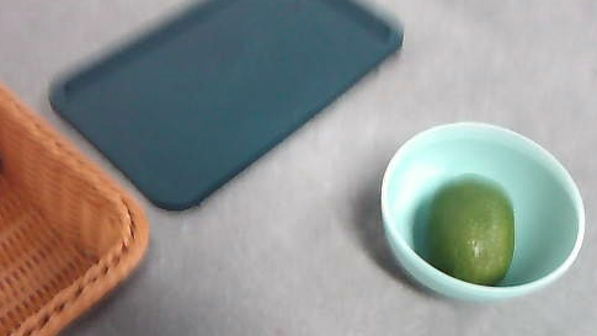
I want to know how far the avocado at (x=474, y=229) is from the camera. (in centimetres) About 34.4 cm
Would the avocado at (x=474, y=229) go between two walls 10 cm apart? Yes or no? Yes
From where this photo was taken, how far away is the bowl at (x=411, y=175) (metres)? About 0.405 m
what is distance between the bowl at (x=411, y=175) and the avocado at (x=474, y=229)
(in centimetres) About 7.8 cm
